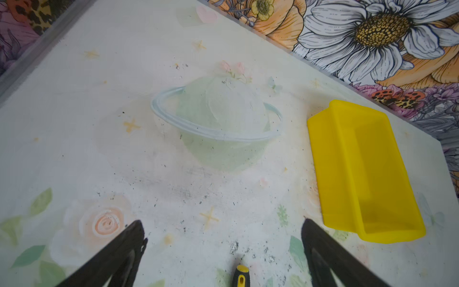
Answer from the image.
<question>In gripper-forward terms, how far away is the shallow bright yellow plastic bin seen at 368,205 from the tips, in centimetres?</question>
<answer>around 20.2 cm</answer>
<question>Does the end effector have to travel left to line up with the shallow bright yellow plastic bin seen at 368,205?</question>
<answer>no</answer>
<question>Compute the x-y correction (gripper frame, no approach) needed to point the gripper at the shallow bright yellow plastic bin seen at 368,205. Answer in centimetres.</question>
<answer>right by 33.9 cm, down by 20.9 cm</answer>
